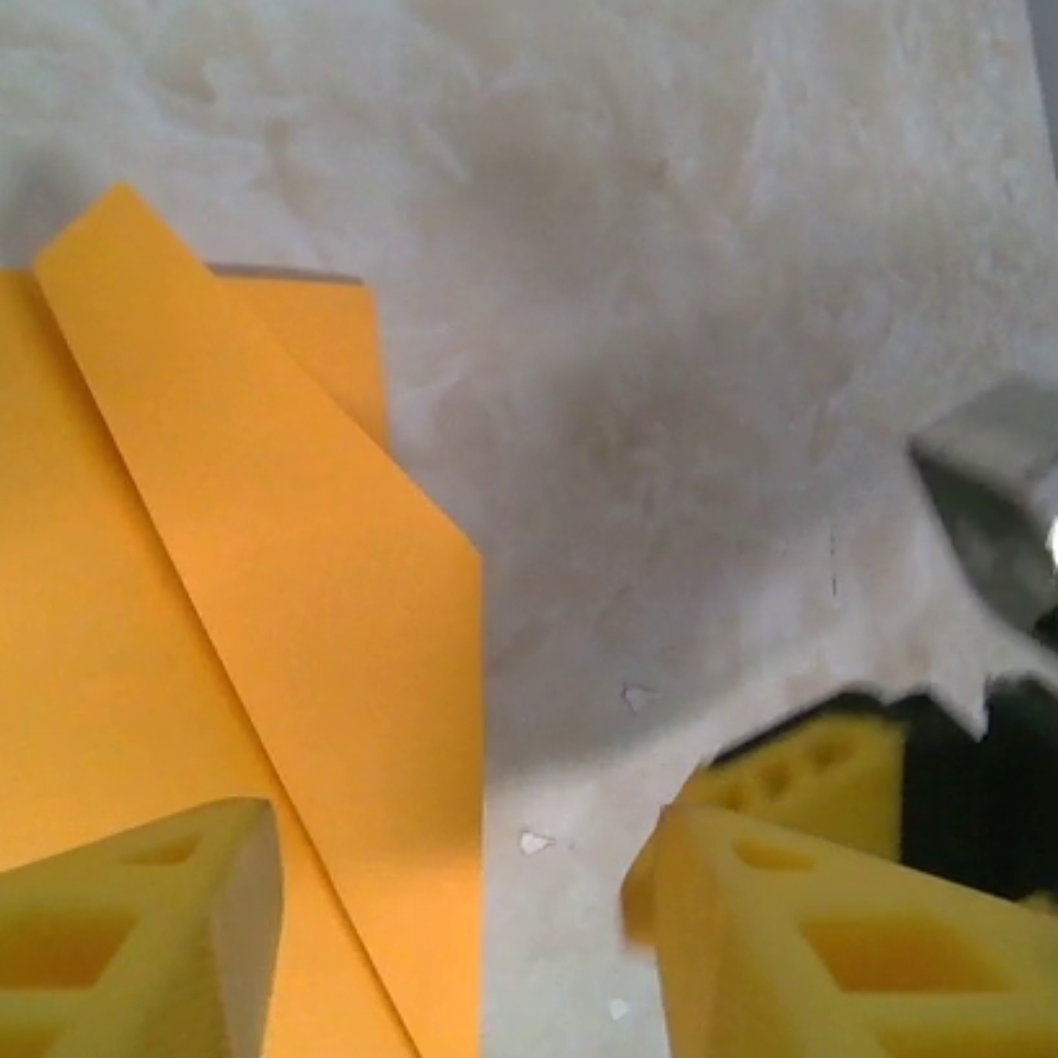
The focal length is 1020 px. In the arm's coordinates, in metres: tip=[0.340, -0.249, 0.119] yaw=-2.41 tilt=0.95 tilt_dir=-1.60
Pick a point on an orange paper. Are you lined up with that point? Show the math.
Orange paper: at (334, 588)
Going straight down, the gripper lands at: (28, 765)
Error right in the picture ~ 0.048 m
Error up in the picture ~ 0.031 m
Picture right, in the arm's axes = (cos(yaw), sin(yaw)) = (cos(-2.41), sin(-2.41)) = (-0.744, -0.668)
Picture up, in the arm's axes = (-sin(yaw), cos(yaw)) = (0.668, -0.744)
Move = error right * picture right + error up * picture up = 0.048 * (-0.744, -0.668) + 0.031 * (0.668, -0.744) = (-0.015, -0.055) m
Goal = tip + move = (0.340, -0.249) + (-0.015, -0.055) = (0.325, -0.304) m
Length of the move = sqrt((-0.015)**2 + (-0.055)**2) = 0.057 m
Lined up (within 0.02 m)? 0.057 >= 0.02, so no
